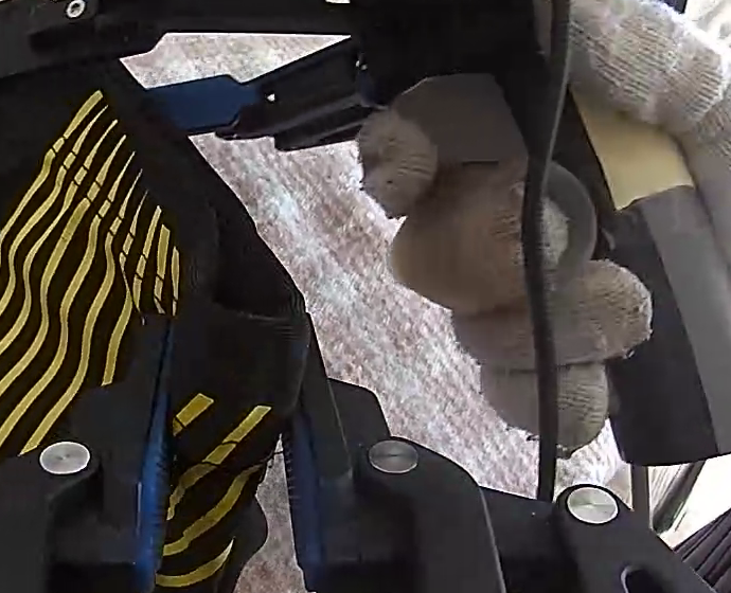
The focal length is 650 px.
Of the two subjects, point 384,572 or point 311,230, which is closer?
point 384,572

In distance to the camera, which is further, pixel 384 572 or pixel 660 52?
pixel 660 52

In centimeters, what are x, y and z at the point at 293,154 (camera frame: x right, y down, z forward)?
(-2.9, -5.7, 25.7)

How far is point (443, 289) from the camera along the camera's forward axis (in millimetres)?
148

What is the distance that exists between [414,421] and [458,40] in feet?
0.414

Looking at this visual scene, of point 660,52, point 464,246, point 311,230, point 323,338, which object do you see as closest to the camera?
point 660,52

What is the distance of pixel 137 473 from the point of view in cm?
7.9

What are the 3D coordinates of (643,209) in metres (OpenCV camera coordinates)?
(0.062, -0.016, 0.135)

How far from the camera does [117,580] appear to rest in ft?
0.226

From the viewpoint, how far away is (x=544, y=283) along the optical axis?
130 mm

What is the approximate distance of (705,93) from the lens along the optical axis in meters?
0.122

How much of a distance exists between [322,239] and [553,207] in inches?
4.75

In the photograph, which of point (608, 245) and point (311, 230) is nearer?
point (608, 245)

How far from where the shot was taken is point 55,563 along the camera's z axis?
6.5 cm

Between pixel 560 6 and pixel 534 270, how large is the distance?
0.170 ft

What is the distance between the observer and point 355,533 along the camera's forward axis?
0.254ft

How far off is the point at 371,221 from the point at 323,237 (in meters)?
0.025

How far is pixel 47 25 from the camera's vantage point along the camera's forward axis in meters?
0.141

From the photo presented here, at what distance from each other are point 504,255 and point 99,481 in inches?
3.62

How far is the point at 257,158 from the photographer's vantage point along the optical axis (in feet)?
0.808

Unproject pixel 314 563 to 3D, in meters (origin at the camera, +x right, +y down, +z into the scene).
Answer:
(-0.005, 0.033, 0.075)

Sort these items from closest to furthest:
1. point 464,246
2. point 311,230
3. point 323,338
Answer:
point 464,246, point 323,338, point 311,230

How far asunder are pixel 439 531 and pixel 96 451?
45 mm
